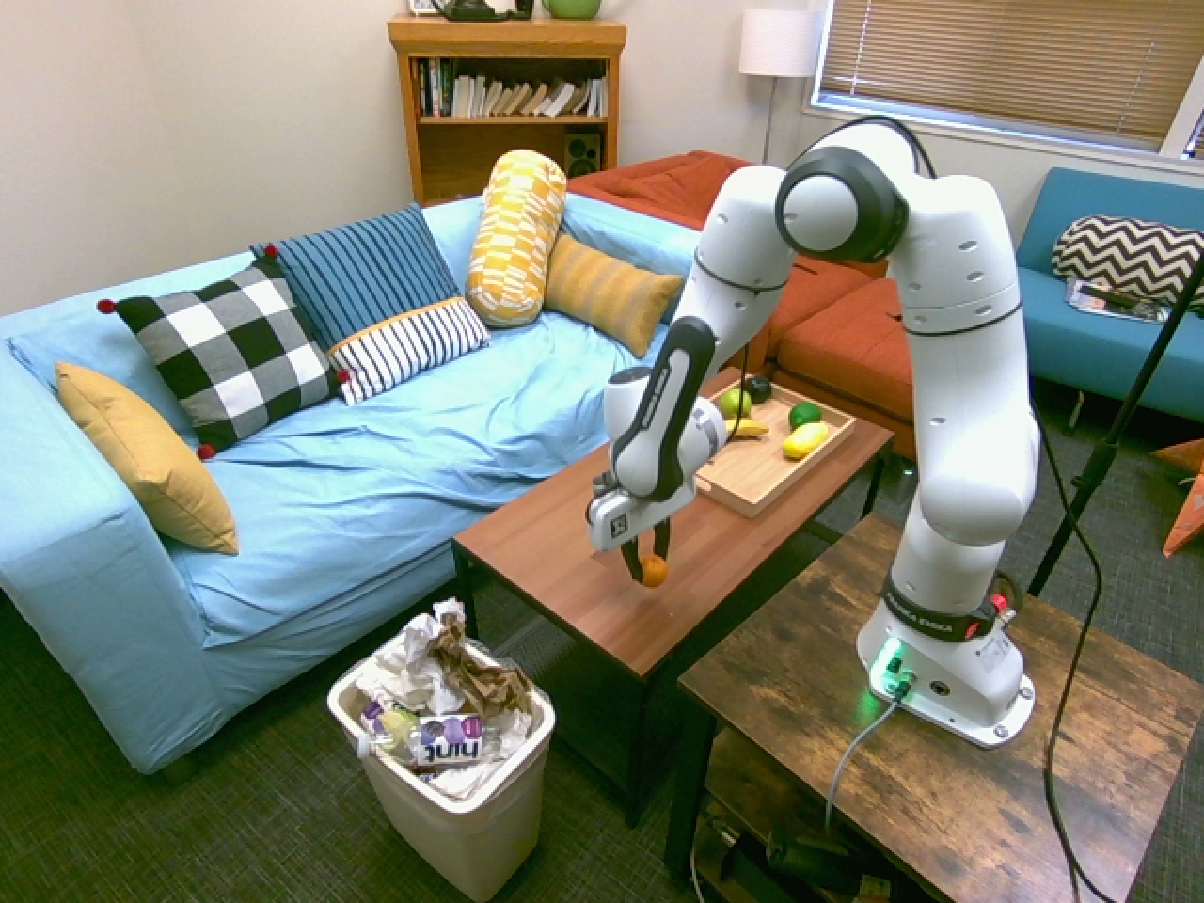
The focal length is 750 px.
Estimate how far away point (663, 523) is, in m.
1.173
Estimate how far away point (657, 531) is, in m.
1.181
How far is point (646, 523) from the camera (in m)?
1.137
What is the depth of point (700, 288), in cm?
86.0
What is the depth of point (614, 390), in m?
1.026
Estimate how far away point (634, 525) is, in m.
1.122
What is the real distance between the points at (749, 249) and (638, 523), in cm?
46.7
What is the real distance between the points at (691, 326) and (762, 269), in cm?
9.9
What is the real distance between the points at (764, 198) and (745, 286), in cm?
9.7
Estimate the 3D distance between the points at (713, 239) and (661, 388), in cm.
18.0
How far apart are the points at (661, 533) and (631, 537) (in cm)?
7.2
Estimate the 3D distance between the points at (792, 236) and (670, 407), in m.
0.236
